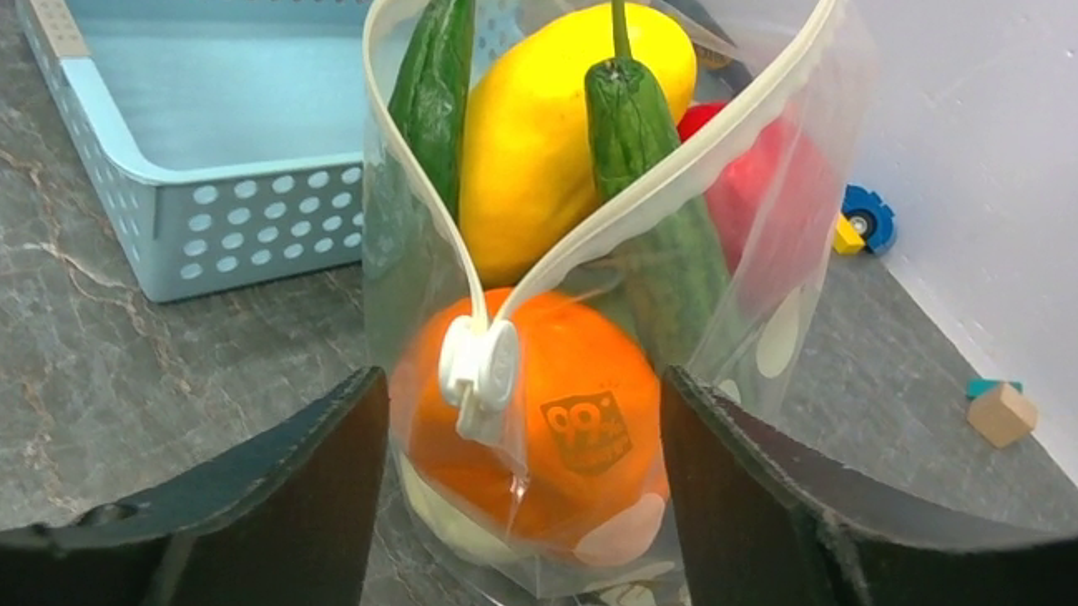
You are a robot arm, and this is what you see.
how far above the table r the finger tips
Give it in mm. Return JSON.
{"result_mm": 160}
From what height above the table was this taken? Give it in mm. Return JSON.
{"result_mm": 271}
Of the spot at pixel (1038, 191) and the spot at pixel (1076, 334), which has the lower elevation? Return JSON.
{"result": "spot at pixel (1076, 334)"}
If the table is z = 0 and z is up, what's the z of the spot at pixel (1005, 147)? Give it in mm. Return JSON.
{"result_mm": 121}
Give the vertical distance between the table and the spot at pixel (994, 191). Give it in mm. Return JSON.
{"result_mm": 93}
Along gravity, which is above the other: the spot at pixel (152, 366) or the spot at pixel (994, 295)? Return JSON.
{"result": "spot at pixel (994, 295)"}
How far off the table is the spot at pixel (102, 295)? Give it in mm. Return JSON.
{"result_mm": 0}
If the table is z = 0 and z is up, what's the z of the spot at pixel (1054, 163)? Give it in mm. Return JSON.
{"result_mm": 136}
